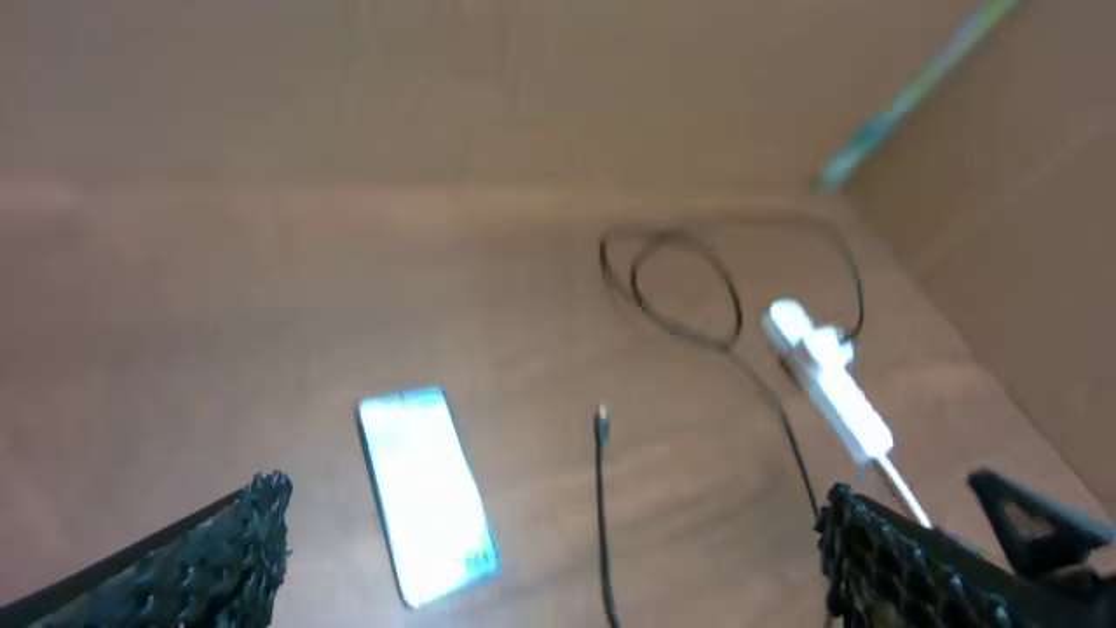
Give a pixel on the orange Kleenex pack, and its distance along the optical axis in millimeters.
I don't see an orange Kleenex pack.
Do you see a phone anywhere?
yes
